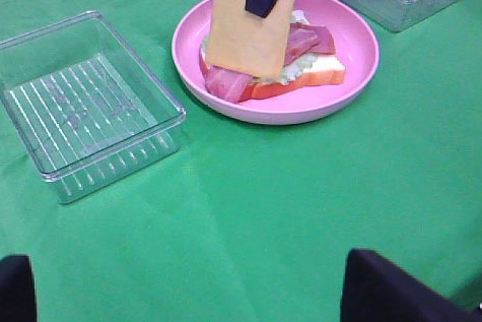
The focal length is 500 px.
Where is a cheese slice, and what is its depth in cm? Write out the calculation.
Location: (246, 43)
Edges: (211, 23), (287, 35)
Size in the image = sqrt((287 - 211)^2 + (35 - 23)^2) = 77 px
Actual size: about 7.3 cm
Depth = focal length * actual size / size in the image = 500 * 7.3 / 77 = 47.4 cm
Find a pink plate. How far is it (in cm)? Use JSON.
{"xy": [300, 106], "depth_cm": 49.6}
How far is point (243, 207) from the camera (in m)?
0.427
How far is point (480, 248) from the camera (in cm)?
39.8
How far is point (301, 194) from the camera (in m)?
0.435
